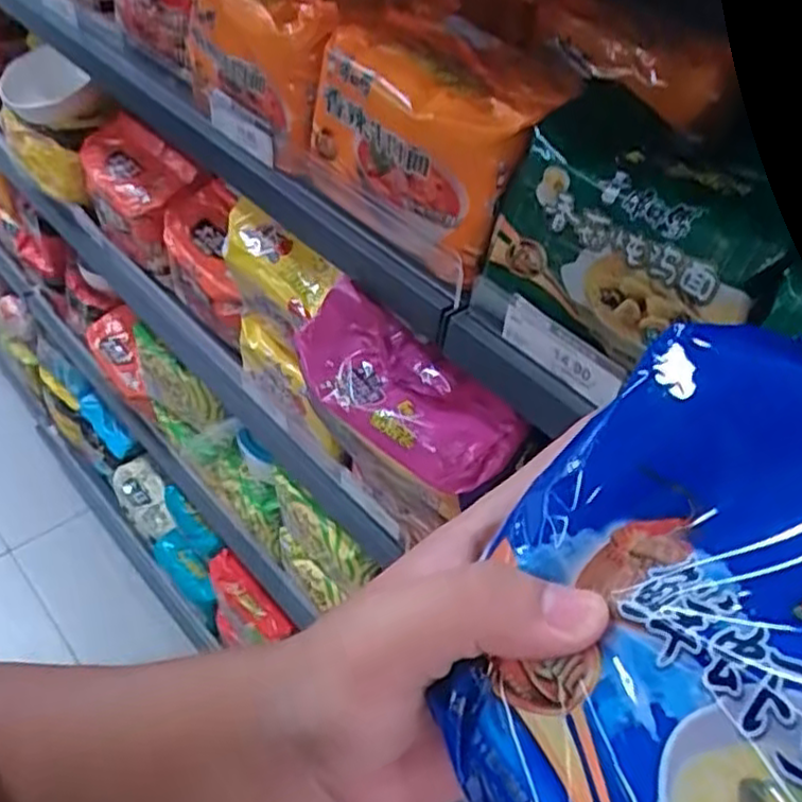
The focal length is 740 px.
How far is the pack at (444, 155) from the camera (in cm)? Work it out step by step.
Edge pixels: (558, 64), (439, 279)
Real size ≈ 19.0 cm
Apparent size = √((558 - 439)² + (279 - 64)²) = 246 px
Distance from the camera = focal length · real size / apparent size = 740 · 19.0 / 246 = 57.2 cm
